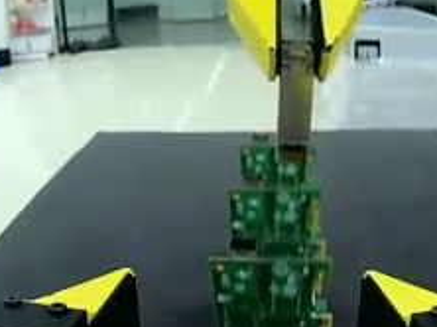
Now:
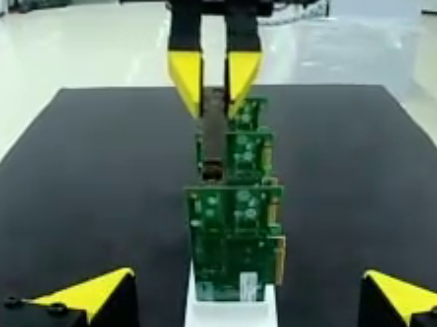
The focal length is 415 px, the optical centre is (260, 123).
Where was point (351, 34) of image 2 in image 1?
[404, 77]
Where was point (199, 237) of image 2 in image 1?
[227, 313]
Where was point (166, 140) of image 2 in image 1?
[206, 190]
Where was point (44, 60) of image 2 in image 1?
[94, 100]
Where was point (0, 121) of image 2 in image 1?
[47, 160]
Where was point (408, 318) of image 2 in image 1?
on the gripper
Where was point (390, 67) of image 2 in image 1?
out of view
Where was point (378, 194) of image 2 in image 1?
out of view
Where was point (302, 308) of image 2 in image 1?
out of view
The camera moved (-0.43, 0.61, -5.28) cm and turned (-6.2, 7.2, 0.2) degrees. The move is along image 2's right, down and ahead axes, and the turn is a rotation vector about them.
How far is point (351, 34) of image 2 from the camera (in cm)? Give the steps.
Same point in image 1: (404, 77)
Lens distortion: too large to triangulate
Estimated depth ~ 252.4 cm
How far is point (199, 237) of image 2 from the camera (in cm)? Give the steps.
Same point in image 1: (227, 313)
Lens distortion: too large to triangulate
Estimated depth ~ 28.6 cm
